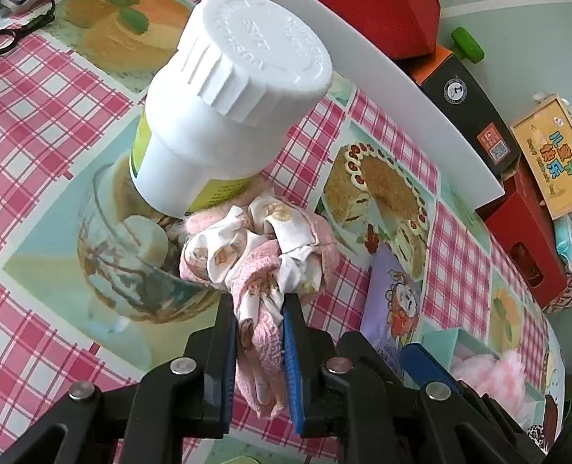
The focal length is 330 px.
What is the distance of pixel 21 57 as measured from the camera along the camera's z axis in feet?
0.419

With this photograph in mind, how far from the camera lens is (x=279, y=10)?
96mm

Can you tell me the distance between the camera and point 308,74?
0.091 metres

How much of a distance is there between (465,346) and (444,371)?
74 mm

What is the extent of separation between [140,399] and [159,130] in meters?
0.086

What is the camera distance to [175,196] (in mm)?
132

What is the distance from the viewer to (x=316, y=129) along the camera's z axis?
23.8 cm

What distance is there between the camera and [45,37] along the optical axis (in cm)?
14.0

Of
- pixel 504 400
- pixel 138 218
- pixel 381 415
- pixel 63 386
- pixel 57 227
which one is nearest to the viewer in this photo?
pixel 381 415

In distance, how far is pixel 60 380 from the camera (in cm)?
10.1

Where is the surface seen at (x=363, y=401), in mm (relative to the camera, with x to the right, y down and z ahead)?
(18, 39, 67)

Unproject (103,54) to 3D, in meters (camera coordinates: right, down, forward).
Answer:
(-0.114, -0.113, 0.162)

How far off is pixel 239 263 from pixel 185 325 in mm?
52

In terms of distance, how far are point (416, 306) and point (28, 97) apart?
0.284 metres

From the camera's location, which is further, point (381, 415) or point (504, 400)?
point (504, 400)

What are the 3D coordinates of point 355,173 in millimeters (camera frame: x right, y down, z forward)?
(54, -44, 246)

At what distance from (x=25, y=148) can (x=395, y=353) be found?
0.770 feet

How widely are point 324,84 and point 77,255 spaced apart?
0.124 meters

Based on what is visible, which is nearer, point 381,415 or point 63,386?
point 381,415

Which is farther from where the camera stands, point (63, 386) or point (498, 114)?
point (498, 114)

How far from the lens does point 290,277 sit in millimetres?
117

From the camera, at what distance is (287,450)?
0.468ft

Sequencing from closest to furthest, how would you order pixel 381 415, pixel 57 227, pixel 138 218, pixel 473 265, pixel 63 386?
pixel 381 415, pixel 63 386, pixel 57 227, pixel 138 218, pixel 473 265
